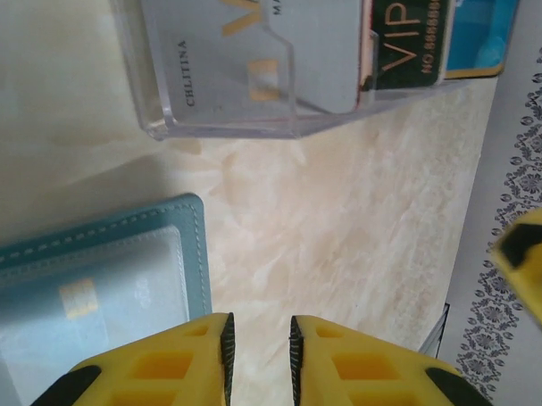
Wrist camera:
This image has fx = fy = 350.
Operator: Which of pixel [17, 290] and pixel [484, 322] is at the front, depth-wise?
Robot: pixel [17, 290]
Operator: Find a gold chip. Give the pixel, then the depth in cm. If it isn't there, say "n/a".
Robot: [79, 300], 9.8 centimetres
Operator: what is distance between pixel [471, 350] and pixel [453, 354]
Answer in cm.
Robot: around 3.7 centimetres
